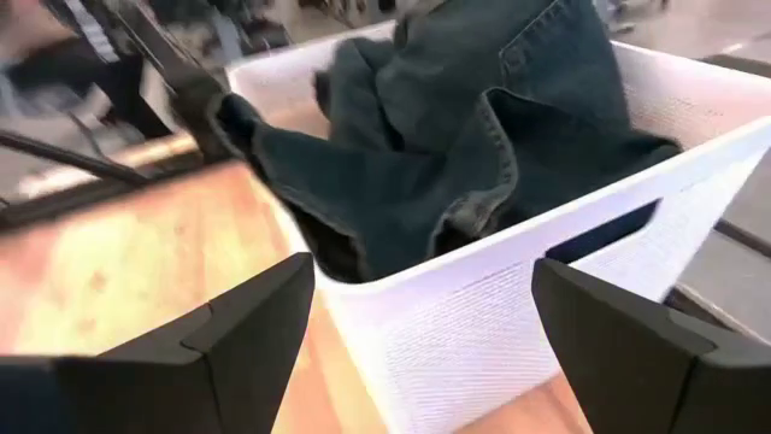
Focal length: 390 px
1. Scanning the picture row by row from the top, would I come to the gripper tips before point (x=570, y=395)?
Yes.
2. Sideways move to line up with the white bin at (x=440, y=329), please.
Right: 17 millimeters.
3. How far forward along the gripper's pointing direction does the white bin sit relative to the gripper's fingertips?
Approximately 70 millimeters.
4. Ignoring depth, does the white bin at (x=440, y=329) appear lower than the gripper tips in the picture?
Yes.
